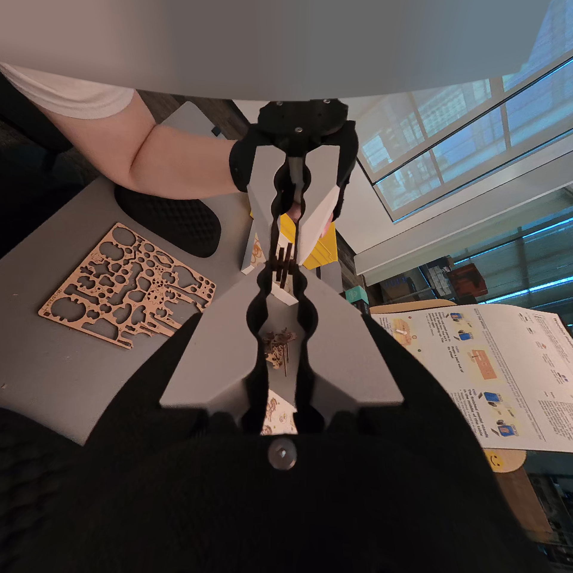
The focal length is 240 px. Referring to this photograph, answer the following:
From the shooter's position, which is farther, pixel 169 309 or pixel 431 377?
pixel 169 309

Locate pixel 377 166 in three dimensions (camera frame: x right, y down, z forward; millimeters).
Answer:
(1116, -1472, 2953)

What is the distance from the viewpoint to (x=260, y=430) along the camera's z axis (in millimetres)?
401

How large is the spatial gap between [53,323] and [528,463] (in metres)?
6.642

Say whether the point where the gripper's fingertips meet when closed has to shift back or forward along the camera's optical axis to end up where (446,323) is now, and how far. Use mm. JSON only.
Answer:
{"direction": "forward", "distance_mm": 393}

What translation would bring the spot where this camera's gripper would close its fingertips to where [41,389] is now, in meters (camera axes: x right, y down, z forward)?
(-0.240, 0.114, 0.084)

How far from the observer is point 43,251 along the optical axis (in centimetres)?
27.8

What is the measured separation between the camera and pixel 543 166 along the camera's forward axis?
2.715 m

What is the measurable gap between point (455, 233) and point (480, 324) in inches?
122.81

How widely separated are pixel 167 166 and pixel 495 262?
514.7 cm

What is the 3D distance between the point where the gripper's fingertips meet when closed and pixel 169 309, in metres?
0.285

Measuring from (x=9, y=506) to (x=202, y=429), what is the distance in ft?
0.883

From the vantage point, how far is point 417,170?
295.9cm

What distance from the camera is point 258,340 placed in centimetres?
8.3

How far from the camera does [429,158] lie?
2845mm

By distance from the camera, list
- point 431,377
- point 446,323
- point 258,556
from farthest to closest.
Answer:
point 446,323
point 431,377
point 258,556

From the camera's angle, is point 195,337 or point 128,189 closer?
point 195,337

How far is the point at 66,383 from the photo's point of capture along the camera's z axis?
0.826 feet

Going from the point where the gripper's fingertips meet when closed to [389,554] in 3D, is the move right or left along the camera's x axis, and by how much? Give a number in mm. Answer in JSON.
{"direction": "right", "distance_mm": 18}

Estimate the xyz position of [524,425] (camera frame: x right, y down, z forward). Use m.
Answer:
(0.395, 0.231, 0.400)

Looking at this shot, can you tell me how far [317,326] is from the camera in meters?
0.089

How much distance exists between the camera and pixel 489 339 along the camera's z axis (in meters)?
0.498

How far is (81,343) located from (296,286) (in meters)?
0.288

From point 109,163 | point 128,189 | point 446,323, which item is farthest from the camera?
point 446,323

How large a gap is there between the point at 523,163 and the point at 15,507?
4.178 meters

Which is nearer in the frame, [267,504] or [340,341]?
[267,504]

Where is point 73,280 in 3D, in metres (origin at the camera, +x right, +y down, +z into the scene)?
(-0.254, -0.007, 0.286)
